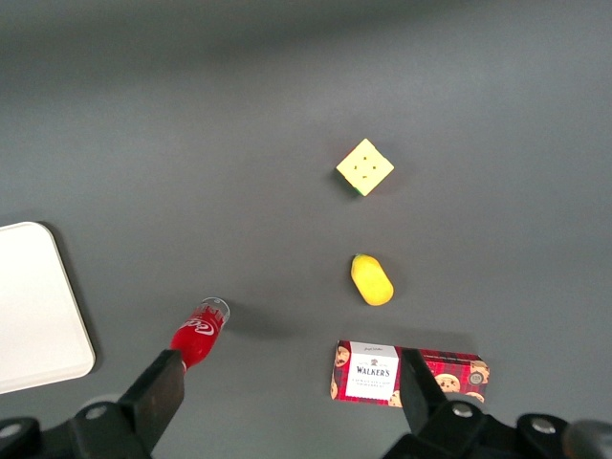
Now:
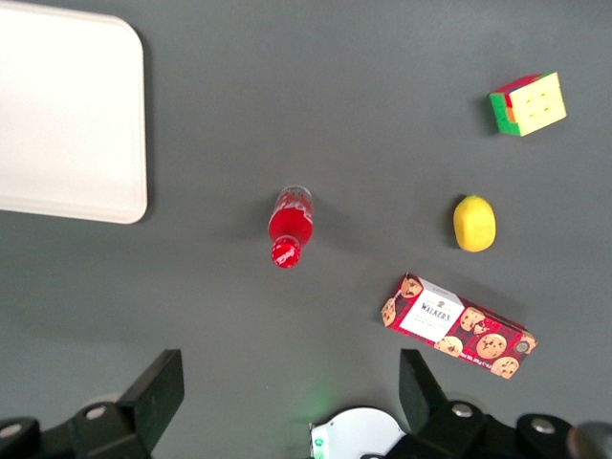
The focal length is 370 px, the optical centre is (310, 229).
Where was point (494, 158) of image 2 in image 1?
[367, 215]
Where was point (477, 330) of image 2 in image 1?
hidden
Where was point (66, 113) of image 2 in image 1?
[11, 302]
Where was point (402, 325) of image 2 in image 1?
[347, 394]
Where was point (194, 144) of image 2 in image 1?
[115, 292]
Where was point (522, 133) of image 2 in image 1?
[364, 193]
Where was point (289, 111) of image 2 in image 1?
[178, 240]
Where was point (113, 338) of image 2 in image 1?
out of view
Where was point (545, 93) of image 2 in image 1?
[366, 156]
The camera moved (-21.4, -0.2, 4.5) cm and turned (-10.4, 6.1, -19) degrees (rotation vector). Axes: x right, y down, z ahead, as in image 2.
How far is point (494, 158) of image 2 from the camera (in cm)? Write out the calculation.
In image 1: (367, 215)
Lens distortion: small
With the camera's turn undone = (367, 215) rotated by (10.4, -6.1, 19) degrees = (341, 161)
Parallax in x = 341 − 494 = -153 px
Pixels from centre = 341 − 310 = 31 px
Depth = (focal length × move right − pixels from centre × move ahead) / parallax = (370 × (-21.4) − 31 × 4.5) / (-153) = (-7918 − 139.5) / (-153) = -8057.5 / (-153) = 52.7 cm
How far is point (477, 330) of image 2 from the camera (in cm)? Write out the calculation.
In image 1: hidden, so can't triangulate
Depth ≈ 56.9 cm
